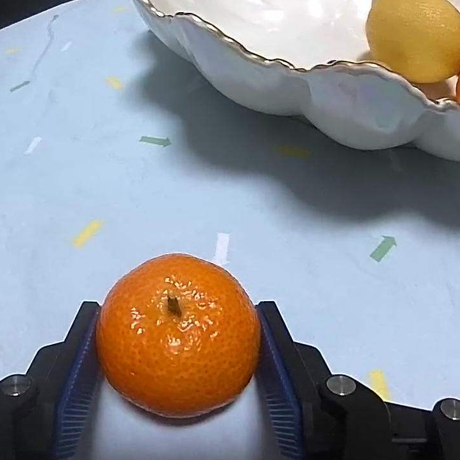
Prompt: Pick the nearer of the bowl and the mandarin at (176, 326).
Response: The mandarin.

Prompt: The bowl at (265, 8) to the mandarin at (176, 326), how far?
Response: ~25.3 cm.

Prompt: The mandarin at (176, 326) — how wide is it in reality?
Response: ~4.4 cm.

